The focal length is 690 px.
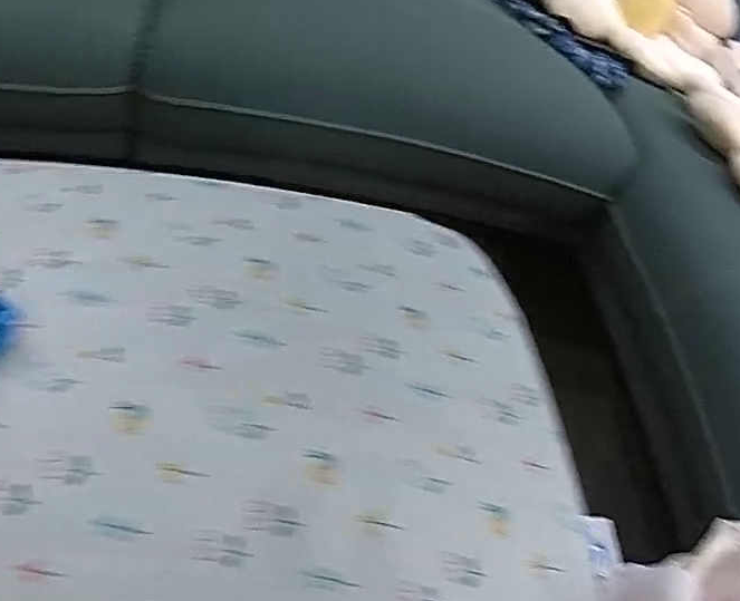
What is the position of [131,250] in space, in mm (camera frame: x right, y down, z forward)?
(-137, -33, 386)

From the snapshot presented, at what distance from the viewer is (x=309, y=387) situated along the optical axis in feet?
1.188

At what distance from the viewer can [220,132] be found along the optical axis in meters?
0.812

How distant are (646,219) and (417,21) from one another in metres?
0.409

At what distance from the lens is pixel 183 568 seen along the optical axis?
26.8cm

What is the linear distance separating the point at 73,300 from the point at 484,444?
241mm

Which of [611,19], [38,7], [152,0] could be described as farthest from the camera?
[611,19]

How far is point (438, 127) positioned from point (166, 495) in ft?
2.249

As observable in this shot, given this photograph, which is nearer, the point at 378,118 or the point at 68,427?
the point at 68,427

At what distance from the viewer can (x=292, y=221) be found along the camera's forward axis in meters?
0.455

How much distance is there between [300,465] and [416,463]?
6.5cm

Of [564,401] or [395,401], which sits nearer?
[395,401]

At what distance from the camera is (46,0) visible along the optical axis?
70.4 centimetres

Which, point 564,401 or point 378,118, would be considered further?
point 564,401

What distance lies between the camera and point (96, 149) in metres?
0.818

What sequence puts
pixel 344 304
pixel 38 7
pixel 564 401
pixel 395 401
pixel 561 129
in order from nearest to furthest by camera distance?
pixel 395 401, pixel 344 304, pixel 38 7, pixel 561 129, pixel 564 401

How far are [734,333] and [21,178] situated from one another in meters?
0.758

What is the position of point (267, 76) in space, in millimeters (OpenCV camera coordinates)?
(-110, -270, 785)

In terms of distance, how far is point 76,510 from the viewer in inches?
10.52

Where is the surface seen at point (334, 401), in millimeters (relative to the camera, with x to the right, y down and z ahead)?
(-19, 54, 361)

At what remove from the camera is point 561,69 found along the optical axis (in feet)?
3.328

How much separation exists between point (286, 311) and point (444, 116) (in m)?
0.556

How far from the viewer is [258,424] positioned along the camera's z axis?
33.4 cm
